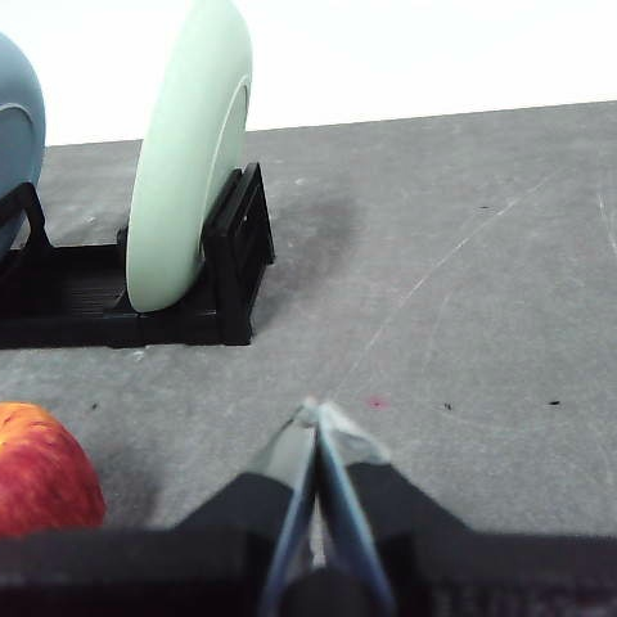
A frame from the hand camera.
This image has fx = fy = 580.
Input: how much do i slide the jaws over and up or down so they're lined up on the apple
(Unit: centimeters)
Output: Slide 11.2 cm to the left and 5.8 cm down.
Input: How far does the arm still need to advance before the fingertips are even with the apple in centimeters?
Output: Roughly 5.8 cm ahead of the tips.
